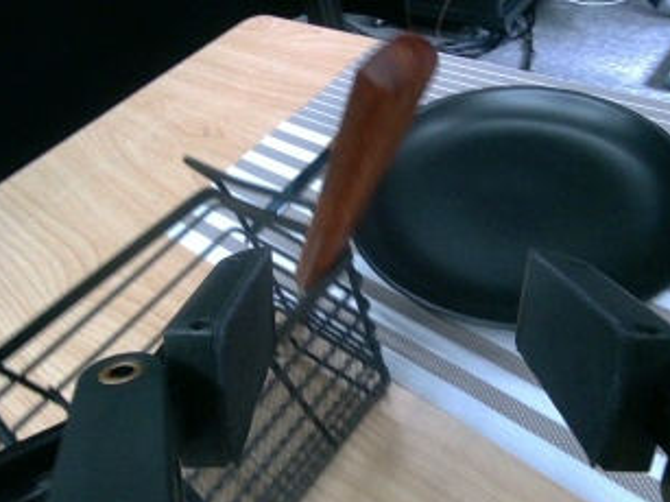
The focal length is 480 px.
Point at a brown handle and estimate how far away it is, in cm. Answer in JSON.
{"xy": [393, 75], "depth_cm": 8.4}
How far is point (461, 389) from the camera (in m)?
0.250
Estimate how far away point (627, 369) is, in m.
0.070
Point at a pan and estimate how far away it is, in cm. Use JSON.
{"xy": [533, 169], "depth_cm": 32.5}
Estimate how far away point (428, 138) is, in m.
0.354
